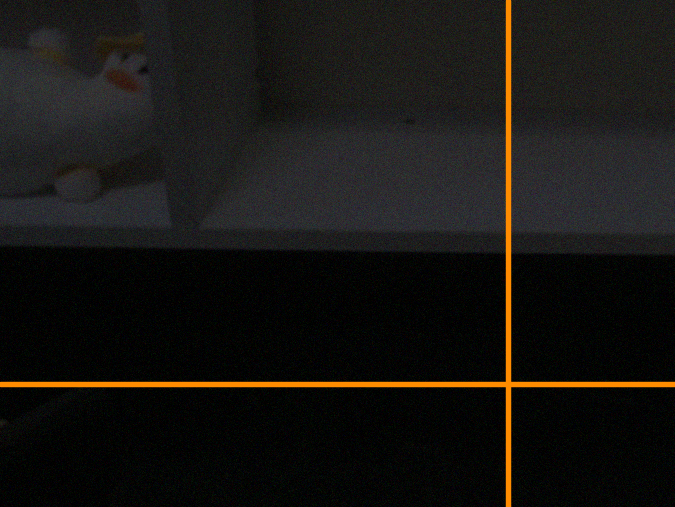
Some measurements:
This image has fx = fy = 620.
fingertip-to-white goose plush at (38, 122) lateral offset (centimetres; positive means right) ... -20
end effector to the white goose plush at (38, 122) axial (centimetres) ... 23
